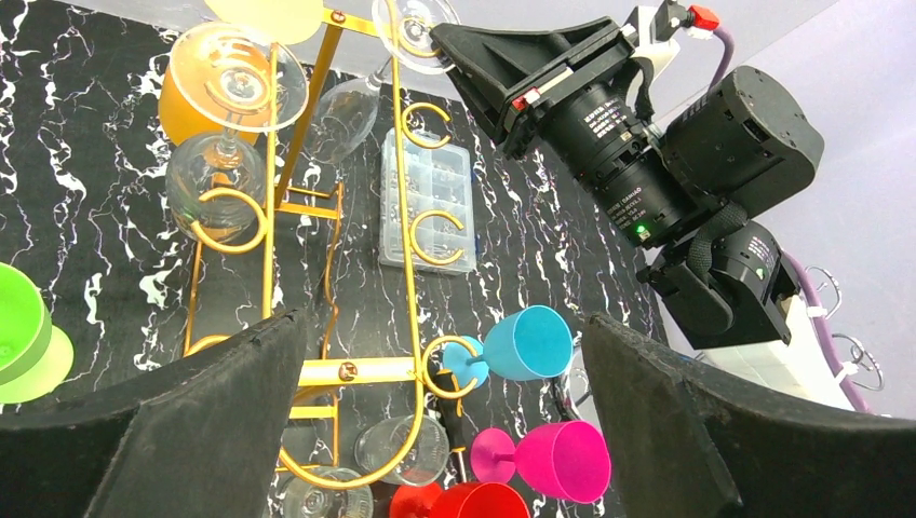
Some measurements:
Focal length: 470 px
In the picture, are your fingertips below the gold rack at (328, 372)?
No.
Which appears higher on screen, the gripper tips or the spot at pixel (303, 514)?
The gripper tips.
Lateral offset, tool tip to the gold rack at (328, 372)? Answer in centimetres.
5.6 cm left.
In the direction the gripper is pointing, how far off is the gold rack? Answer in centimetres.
Approximately 2.2 cm.
